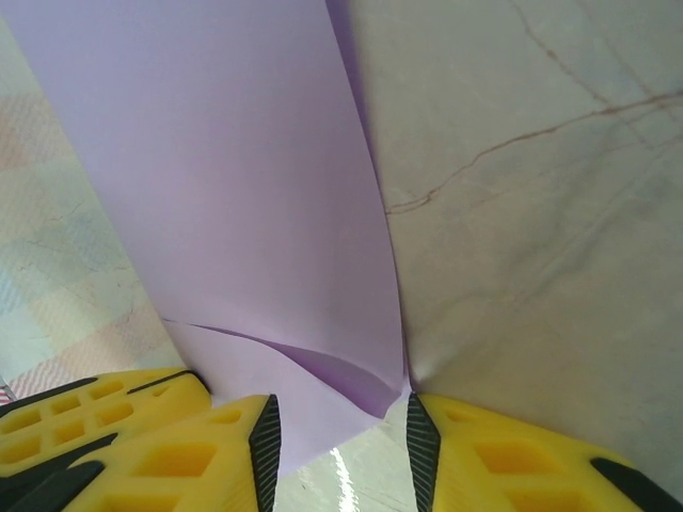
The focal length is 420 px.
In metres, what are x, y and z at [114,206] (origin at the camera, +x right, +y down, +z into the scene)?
(-0.071, -0.016, 0.133)

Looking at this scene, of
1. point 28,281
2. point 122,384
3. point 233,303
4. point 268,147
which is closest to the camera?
point 268,147

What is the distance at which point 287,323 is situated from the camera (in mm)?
107

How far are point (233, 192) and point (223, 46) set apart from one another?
1.20 inches

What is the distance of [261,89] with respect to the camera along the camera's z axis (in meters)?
0.078

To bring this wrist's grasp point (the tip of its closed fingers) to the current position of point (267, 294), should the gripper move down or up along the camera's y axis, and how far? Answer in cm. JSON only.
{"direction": "up", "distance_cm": 2.6}

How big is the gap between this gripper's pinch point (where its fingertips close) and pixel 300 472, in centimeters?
6.5

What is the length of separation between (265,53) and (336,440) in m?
0.100

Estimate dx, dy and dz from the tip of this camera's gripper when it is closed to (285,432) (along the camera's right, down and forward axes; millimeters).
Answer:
(-18, 22, 43)

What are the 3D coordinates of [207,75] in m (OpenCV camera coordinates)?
(-0.026, -0.037, 0.084)

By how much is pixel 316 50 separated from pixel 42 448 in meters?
0.127

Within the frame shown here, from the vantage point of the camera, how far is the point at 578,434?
2.83 inches

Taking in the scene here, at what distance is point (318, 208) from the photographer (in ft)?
0.273

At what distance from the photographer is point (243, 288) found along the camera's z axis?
0.366 feet

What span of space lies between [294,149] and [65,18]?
0.075 m

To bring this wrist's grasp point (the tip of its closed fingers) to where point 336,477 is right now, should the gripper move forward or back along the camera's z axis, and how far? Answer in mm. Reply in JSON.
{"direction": "forward", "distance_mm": 37}

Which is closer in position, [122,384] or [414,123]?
[414,123]

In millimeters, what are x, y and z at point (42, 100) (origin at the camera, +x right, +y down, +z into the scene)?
(-92, -49, 130)

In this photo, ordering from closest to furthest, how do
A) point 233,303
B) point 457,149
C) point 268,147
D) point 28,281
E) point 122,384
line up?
point 457,149 < point 268,147 < point 233,303 < point 122,384 < point 28,281

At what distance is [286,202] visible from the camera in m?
0.087

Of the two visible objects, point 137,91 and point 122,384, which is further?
point 122,384

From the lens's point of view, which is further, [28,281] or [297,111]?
[28,281]

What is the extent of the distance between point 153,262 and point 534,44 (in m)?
0.123

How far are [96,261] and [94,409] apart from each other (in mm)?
59

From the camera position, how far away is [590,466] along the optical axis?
6.1cm

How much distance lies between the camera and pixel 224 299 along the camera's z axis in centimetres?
12.0

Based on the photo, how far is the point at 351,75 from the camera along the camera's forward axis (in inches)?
2.61
